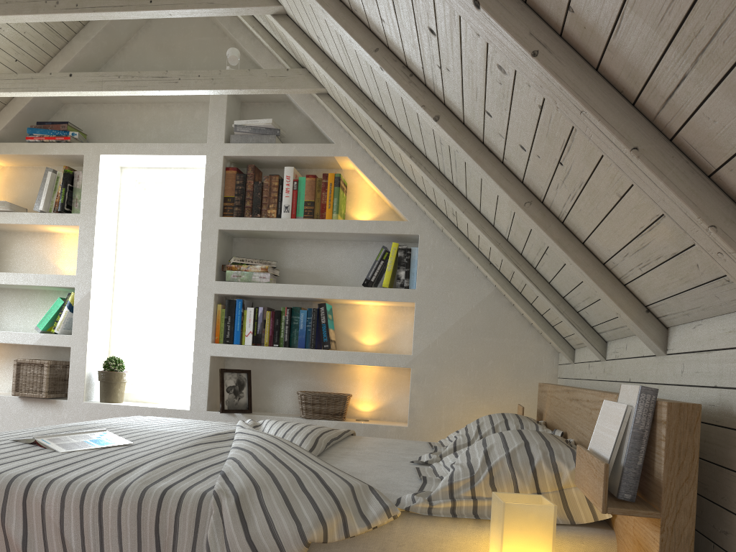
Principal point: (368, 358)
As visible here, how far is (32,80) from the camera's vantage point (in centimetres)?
285

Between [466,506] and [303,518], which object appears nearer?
[303,518]

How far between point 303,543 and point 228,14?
1.80m

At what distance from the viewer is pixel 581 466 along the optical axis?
1.15 meters

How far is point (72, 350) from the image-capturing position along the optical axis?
3378mm

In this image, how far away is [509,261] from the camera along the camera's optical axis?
6.40 feet

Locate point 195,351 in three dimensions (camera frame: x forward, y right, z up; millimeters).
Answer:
(3265, -893, 33)

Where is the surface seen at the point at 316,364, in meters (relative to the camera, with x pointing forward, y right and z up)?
(3.37, -0.27, -0.04)

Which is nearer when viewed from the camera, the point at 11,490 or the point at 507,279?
the point at 11,490

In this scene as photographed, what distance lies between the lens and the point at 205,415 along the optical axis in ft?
10.7

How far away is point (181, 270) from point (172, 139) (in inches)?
28.7

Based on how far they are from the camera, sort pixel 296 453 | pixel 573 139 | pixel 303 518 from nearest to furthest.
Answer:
pixel 573 139 → pixel 303 518 → pixel 296 453

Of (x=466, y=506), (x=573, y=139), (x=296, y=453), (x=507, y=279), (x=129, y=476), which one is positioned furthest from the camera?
(x=507, y=279)

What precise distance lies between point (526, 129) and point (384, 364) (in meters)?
2.05

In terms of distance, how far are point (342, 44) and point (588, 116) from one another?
119 centimetres

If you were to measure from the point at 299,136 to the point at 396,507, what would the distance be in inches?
106

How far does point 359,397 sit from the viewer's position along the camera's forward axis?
10.9 ft

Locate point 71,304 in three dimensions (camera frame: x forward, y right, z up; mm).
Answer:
(3413, -1601, 290)

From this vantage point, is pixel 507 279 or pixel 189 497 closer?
pixel 189 497

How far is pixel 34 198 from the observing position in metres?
3.66

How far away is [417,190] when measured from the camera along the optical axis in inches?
103

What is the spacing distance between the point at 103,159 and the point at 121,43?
0.72 meters

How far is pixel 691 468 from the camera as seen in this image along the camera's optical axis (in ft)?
3.06
